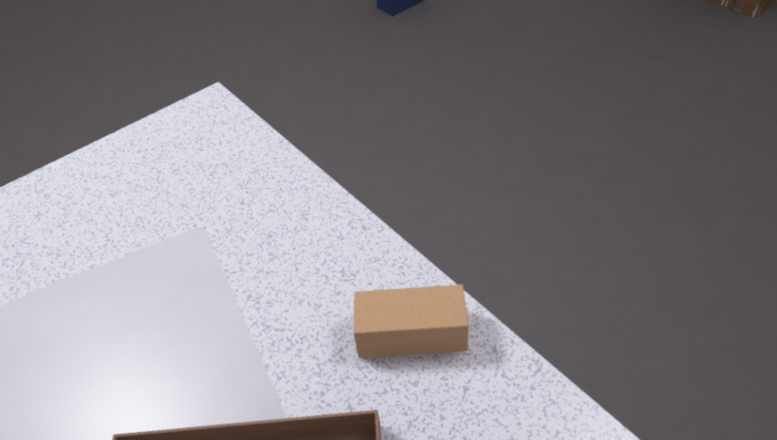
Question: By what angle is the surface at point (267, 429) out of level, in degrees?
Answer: ~90 deg

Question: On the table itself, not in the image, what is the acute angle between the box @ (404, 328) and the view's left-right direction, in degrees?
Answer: ~2 deg

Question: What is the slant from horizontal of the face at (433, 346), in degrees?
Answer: ~90 deg

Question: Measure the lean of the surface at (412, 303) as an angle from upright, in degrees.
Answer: ~90 deg

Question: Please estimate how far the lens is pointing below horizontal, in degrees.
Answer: ~48 deg

